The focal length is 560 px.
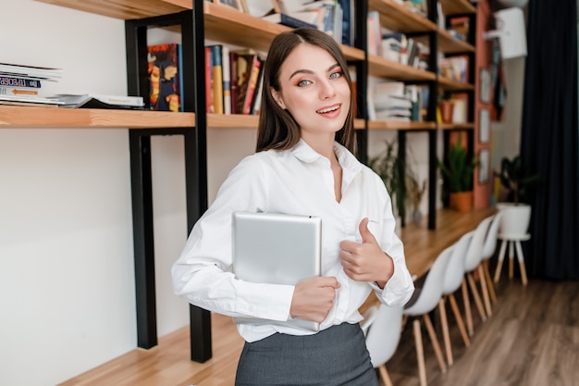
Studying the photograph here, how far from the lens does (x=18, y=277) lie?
1.58 meters

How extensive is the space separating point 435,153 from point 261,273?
11.1 ft

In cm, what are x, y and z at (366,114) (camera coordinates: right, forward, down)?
(42, 302, -43)

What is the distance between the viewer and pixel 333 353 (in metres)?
1.24

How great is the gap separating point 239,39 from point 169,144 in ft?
1.79

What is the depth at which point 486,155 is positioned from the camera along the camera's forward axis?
566cm

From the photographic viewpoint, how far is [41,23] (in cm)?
161

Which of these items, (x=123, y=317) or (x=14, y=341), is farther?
(x=123, y=317)

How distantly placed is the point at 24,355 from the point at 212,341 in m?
0.64

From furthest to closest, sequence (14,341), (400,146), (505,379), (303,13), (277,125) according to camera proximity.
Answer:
(400,146) > (505,379) > (303,13) > (14,341) > (277,125)

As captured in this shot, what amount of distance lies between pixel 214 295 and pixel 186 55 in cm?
88

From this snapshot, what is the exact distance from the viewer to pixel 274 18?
2.18 m

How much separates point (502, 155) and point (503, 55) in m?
1.51

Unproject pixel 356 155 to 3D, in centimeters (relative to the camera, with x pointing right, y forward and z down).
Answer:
(18, 151, -10)

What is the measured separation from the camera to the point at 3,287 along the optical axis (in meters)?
1.54

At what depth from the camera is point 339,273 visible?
1.26 meters

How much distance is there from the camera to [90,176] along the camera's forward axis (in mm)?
1788

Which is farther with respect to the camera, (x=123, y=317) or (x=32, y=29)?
(x=123, y=317)

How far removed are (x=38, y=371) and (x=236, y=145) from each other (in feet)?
4.12

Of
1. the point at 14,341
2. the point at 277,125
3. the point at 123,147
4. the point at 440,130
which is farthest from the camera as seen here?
the point at 440,130

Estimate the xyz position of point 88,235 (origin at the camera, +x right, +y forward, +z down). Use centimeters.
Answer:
(-65, 180, 14)

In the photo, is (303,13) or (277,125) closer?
(277,125)

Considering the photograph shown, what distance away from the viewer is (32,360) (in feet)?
5.35
